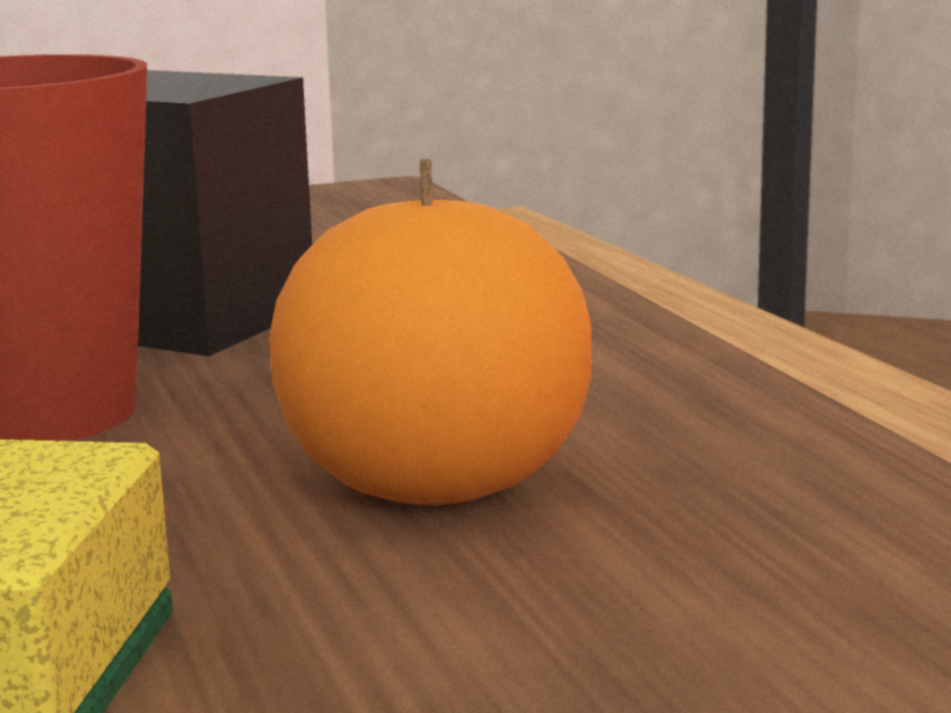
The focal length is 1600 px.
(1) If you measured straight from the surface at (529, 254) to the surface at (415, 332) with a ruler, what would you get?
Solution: 0.034 m
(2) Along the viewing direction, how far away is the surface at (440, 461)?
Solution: 0.339 m
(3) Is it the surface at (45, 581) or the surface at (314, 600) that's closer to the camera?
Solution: the surface at (45, 581)
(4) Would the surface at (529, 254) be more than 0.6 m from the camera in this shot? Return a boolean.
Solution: false
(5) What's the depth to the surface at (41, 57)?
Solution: 0.440 m
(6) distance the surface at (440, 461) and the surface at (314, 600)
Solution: 0.040 m
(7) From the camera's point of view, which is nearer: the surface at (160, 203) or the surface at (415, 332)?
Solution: the surface at (415, 332)
